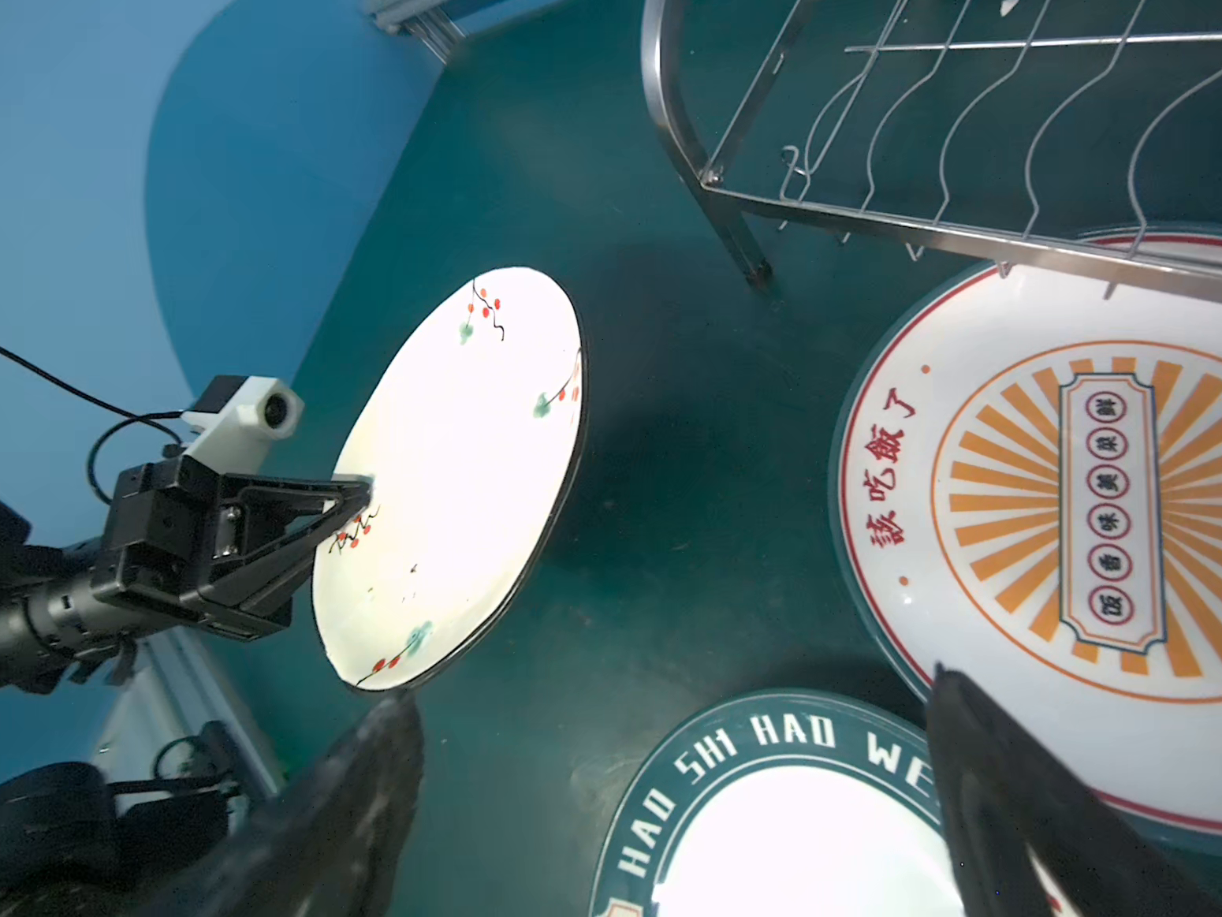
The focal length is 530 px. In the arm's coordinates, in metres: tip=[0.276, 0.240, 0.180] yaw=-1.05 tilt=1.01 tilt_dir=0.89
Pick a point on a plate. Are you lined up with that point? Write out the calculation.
Plate: pixel (463, 443)
Where the gripper would land if lowered vertically: (851, 689)
Error right in the image ≈ -0.167 m
Error up in the image ≈ 0.112 m
Image right, in the arm's axes = (cos(yaw), sin(yaw)) = (cos(-1.05), sin(-1.05)) = (0.498, -0.867)
Image up, in the arm's axes = (-sin(yaw), cos(yaw)) = (0.867, 0.498)
Move = error right * image right + error up * image up = -0.167 * (0.498, -0.867) + 0.112 * (0.867, 0.498) = (0.014, 0.201) m
Goal = tip + move = (0.276, 0.240) + (0.014, 0.201) = (0.290, 0.441) m
Length of the move = sqrt(0.014^2 + 0.201^2) = 0.201 m
Lined up (within 0.02 m)? 0.201 >= 0.02, so no
